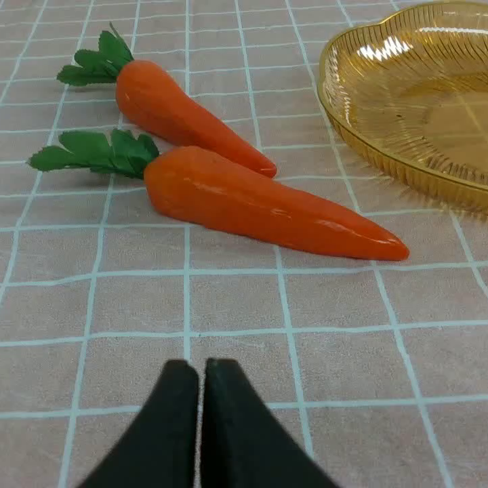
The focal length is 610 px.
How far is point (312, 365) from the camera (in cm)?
27.1
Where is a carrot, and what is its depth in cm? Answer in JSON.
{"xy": [206, 192], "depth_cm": 32.6}
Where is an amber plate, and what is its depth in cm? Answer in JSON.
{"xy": [468, 87], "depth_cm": 44.3}
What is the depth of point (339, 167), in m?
0.38
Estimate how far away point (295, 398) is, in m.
0.26
